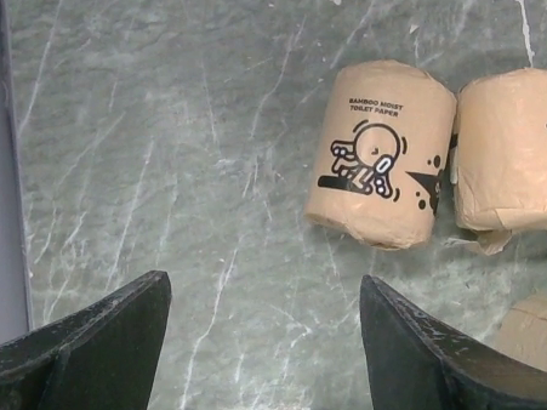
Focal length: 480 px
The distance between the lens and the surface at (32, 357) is 8.2 centimeters.
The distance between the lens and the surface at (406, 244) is 35.6 centimeters.
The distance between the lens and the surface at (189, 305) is 44.6 centimeters.
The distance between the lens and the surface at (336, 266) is 44.5 centimeters.
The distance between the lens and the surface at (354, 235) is 35.6 centimeters.
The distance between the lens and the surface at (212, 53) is 46.8 centimeters.
